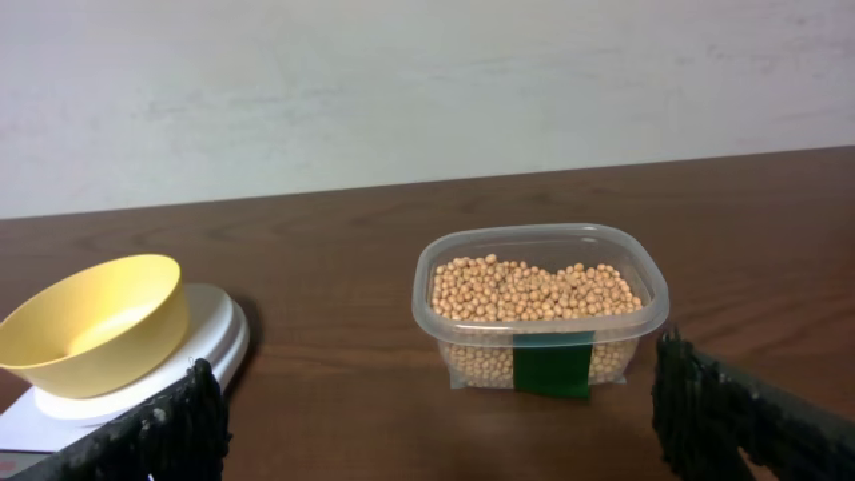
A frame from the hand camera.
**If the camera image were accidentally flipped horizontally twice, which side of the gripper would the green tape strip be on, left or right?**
Right.

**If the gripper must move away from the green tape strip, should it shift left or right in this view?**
Left.

